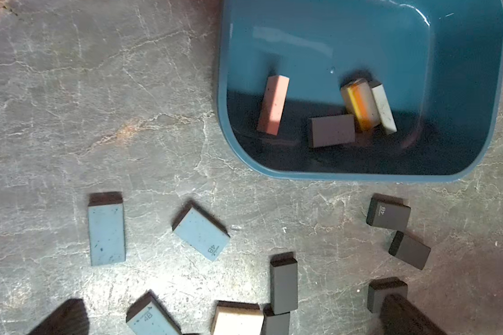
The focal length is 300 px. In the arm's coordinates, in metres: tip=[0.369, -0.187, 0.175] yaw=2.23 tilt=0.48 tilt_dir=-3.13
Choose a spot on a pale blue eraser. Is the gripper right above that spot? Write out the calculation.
Pale blue eraser: pixel (104, 214)
Going straight down, the gripper lands at: (174, 188)
Gap right in the image ≈ -0.053 m
Gap up in the image ≈ -0.012 m
Image right, in the arm's axes = (cos(yaw), sin(yaw)) = (cos(2.23), sin(2.23)) = (-0.612, 0.790)
Image up, in the arm's axes = (-sin(yaw), cos(yaw)) = (-0.790, -0.612)
Move = gap right * image right + gap up * image up = -0.053 * (-0.612, 0.790) + (-0.012) * (-0.790, -0.612) = (0.042, -0.035) m
Goal = tip + move = (0.369, -0.187) + (0.042, -0.035) = (0.411, -0.222) m
Length of the move = sqrt(0.042^2 + (-0.035)^2) = 0.055 m
Lined up (within 0.02 m)? 0.055 >= 0.02, so no
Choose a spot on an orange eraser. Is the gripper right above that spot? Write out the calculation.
Orange eraser: pixel (277, 81)
Going straight down, the gripper lands at: (174, 188)
Gap right in the image ≈ 0.078 m
Gap up in the image ≈ 0.081 m
Image right, in the arm's axes = (cos(yaw), sin(yaw)) = (cos(2.23), sin(2.23)) = (-0.612, 0.790)
Image up, in the arm's axes = (-sin(yaw), cos(yaw)) = (-0.790, -0.612)
Move = gap right * image right + gap up * image up = 0.078 * (-0.612, 0.790) + 0.081 * (-0.790, -0.612) = (-0.112, 0.012) m
Goal = tip + move = (0.369, -0.187) + (-0.112, 0.012) = (0.257, -0.175) m
Length of the move = sqrt((-0.112)^2 + 0.012^2) = 0.113 m
Lined up (within 0.02 m)? 0.113 >= 0.02, so no
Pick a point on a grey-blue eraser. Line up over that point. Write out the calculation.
Grey-blue eraser: pixel (196, 229)
Going straight down, the gripper lands at: (174, 188)
Gap right in the image ≈ 0.017 m
Gap up in the image ≈ -0.031 m
Image right, in the arm's axes = (cos(yaw), sin(yaw)) = (cos(2.23), sin(2.23)) = (-0.612, 0.790)
Image up, in the arm's axes = (-sin(yaw), cos(yaw)) = (-0.790, -0.612)
Move = gap right * image right + gap up * image up = 0.017 * (-0.612, 0.790) + (-0.031) * (-0.790, -0.612) = (0.014, 0.032) m
Goal = tip + move = (0.369, -0.187) + (0.014, 0.032) = (0.383, -0.155) m
Length of the move = sqrt(0.014^2 + 0.032^2) = 0.035 m
Already lined up (within 0.02 m)? 0.035 >= 0.02, so no
